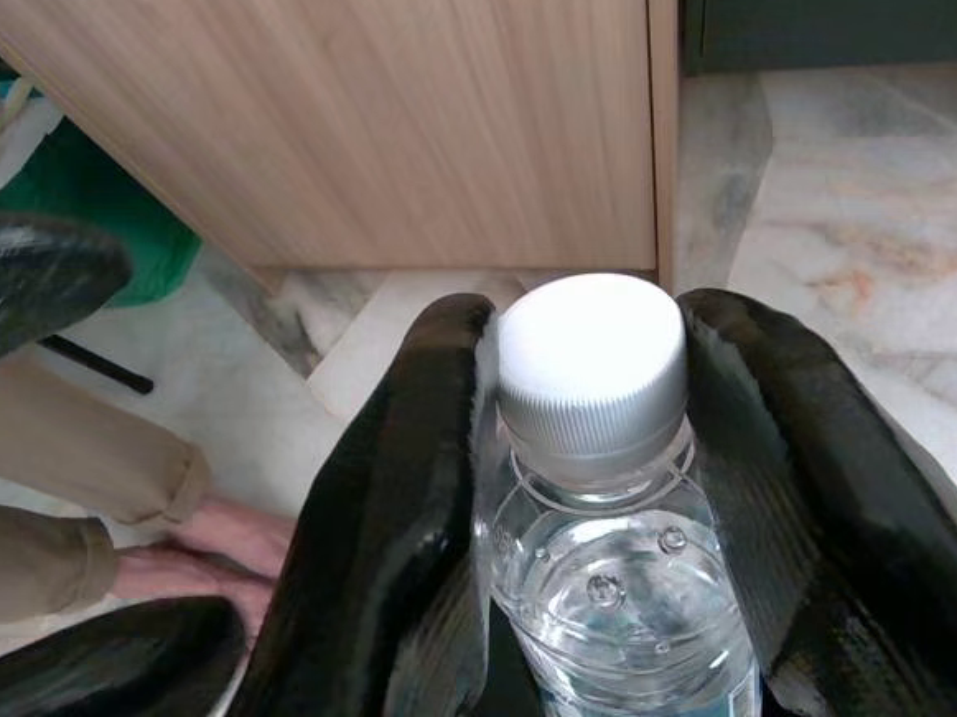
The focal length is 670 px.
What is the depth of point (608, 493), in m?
0.096
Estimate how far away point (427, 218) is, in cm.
74.3
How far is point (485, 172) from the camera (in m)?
0.646
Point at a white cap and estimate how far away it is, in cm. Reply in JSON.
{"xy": [592, 345], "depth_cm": 9.1}
